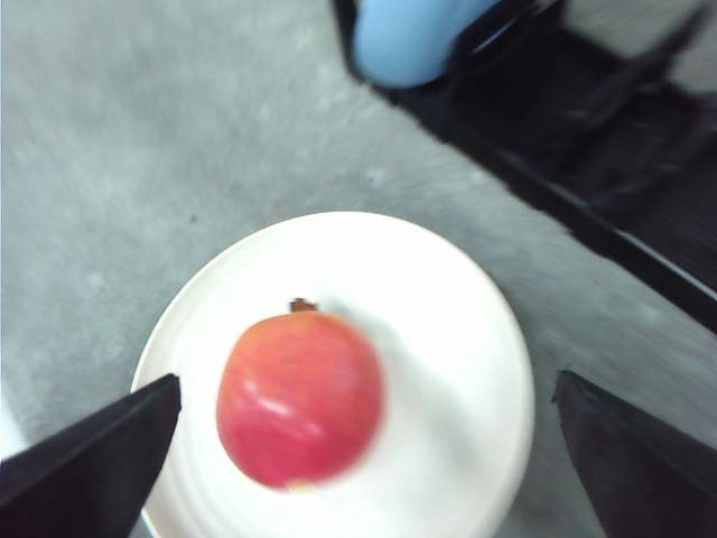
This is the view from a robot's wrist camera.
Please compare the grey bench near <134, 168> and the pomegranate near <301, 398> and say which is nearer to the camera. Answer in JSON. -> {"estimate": "pomegranate"}
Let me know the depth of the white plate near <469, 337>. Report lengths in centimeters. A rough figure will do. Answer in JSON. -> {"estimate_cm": 26}
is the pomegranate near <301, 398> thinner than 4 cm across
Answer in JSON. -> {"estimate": false}
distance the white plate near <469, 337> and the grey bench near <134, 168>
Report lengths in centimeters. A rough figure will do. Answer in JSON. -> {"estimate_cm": 27}
